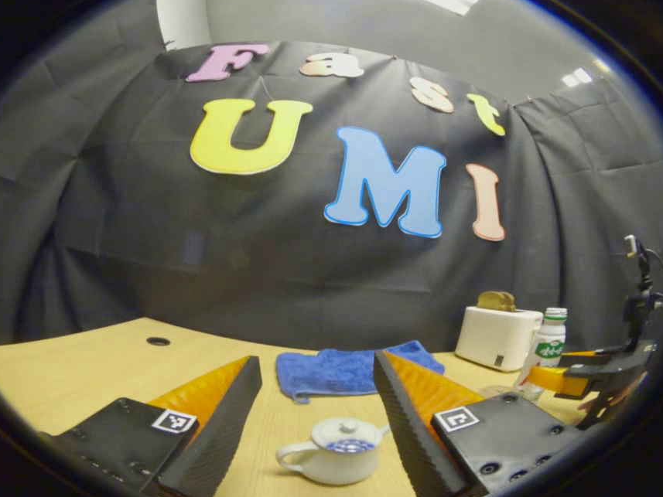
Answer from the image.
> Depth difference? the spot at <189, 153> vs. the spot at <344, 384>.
Approximately 24.1 centimetres
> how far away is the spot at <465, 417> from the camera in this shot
Approximately 5.7 centimetres
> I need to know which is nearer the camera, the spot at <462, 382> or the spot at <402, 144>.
The spot at <462, 382>
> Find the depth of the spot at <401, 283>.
Approximately 67.2 centimetres
